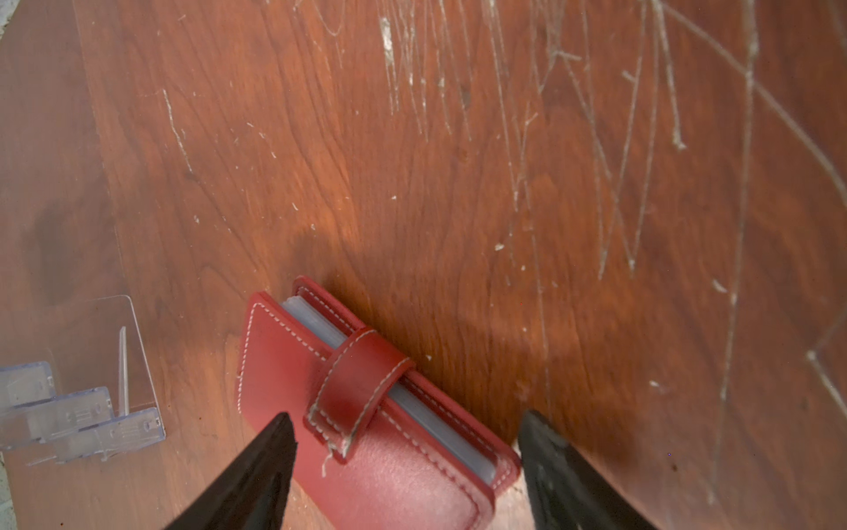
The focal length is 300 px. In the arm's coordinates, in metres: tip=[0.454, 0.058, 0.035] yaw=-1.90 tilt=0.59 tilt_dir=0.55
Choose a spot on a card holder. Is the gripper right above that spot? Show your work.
Card holder: pixel (386, 437)
Going straight down, the gripper lands at: (402, 428)
Gap right in the image ≈ -0.003 m
Gap up in the image ≈ 0.000 m
Image right, in the arm's axes = (cos(yaw), sin(yaw)) = (cos(-1.90), sin(-1.90)) = (-0.323, -0.946)
Image up, in the arm's axes = (-sin(yaw), cos(yaw)) = (0.946, -0.323)
Move = gap right × image right + gap up × image up = -0.003 × (-0.323, -0.946) + 0.000 × (0.946, -0.323) = (0.001, 0.003) m
New position = tip + move = (0.454, 0.058) + (0.001, 0.003) = (0.455, 0.061) m
Distance to move = √(0.001² + 0.003²) = 0.003 m
Lined up (within 0.02 m)? 0.003 < 0.02, so yes
